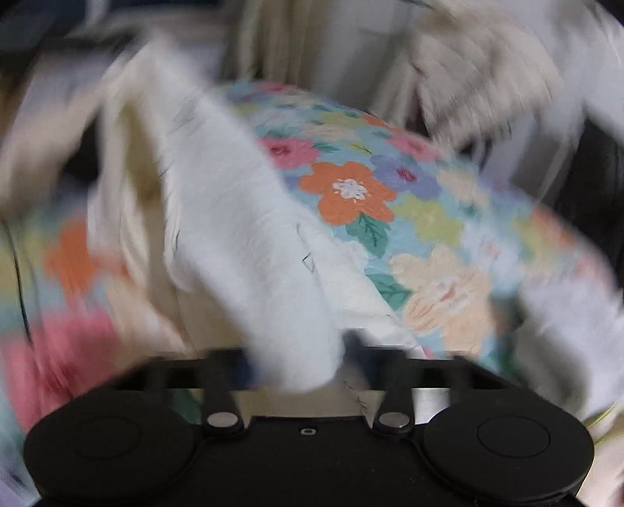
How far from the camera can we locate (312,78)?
1.446 meters

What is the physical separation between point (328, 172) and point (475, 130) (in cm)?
68.3

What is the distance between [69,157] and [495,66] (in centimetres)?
116.1

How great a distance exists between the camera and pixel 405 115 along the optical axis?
982 mm

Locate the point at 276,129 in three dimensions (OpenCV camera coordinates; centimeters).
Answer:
(-6.1, -32.4, 59.6)

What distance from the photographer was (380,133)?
0.704m

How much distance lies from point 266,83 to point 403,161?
80.2 centimetres

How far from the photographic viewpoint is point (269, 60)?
1.123 m

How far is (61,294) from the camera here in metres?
0.232

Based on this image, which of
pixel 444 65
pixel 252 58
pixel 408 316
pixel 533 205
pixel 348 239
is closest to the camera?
pixel 408 316

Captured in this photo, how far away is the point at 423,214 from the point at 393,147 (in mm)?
298

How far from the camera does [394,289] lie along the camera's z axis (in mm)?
305

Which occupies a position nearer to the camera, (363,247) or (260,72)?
(363,247)

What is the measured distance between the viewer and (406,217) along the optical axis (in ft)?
1.364

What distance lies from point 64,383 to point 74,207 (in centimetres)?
28.2

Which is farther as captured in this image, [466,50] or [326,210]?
[466,50]

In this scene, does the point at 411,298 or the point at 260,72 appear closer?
the point at 411,298

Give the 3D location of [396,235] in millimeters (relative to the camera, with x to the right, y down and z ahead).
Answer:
(124, -51, 377)

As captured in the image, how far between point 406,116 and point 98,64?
1.161 meters

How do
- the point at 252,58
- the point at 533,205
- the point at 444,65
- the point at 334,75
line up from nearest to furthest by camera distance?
the point at 533,205 → the point at 444,65 → the point at 252,58 → the point at 334,75

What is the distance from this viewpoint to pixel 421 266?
0.340m

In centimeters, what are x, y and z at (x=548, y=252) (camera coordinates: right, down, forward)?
(49.7, -4.4, 43.4)

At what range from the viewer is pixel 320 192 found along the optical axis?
0.421 meters
